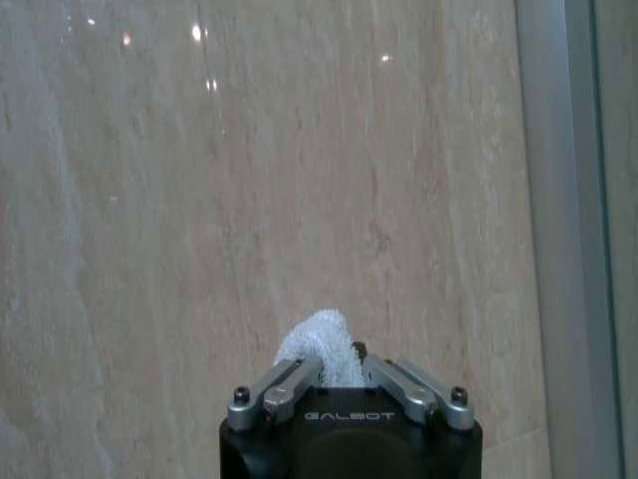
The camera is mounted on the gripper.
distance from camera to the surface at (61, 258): 19.9 cm
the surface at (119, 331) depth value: 20.6 cm
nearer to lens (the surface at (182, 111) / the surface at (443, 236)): the surface at (182, 111)
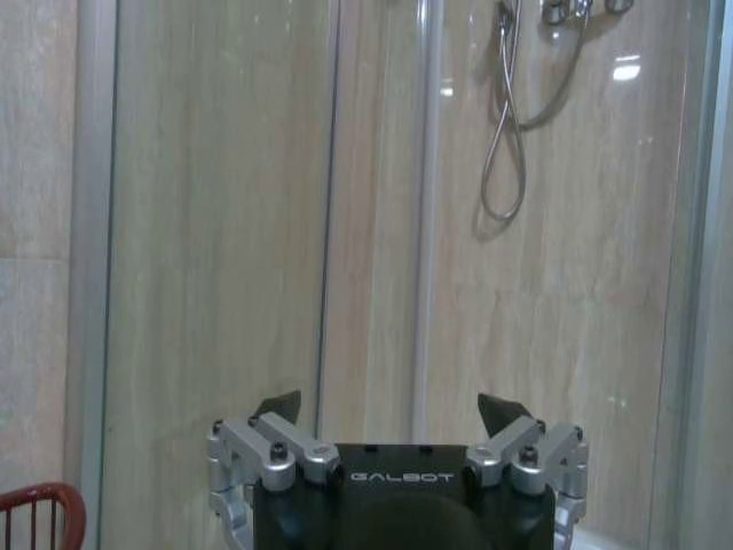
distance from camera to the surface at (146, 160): 53.7 cm
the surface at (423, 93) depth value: 115.6 cm
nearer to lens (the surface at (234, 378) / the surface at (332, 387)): the surface at (234, 378)
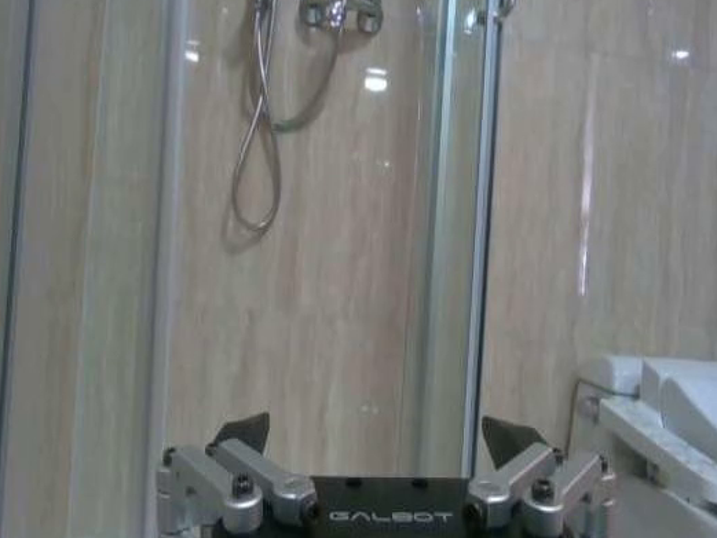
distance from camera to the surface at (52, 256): 93.1 cm
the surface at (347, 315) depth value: 111.0 cm
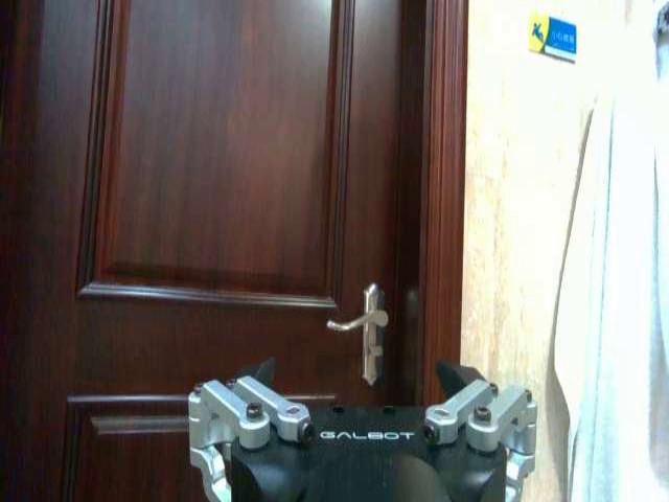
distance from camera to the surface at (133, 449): 57.5 cm
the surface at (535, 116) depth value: 67.9 cm
